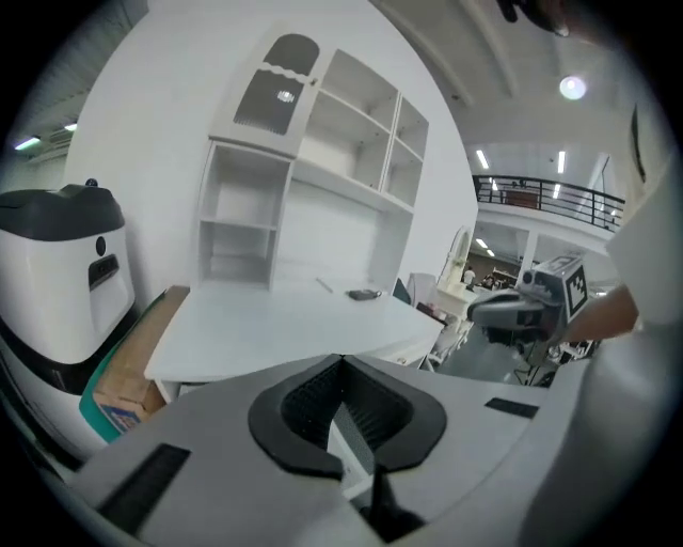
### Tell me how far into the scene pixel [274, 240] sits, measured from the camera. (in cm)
55.8 centimetres.

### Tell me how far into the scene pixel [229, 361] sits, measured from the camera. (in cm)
26.0 centimetres.

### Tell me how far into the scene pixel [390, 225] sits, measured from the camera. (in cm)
102.1 centimetres.

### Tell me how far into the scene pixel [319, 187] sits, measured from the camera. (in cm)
80.7 centimetres.

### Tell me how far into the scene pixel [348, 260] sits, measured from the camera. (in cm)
104.6 centimetres.

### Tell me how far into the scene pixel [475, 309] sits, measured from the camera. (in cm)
17.4 centimetres.

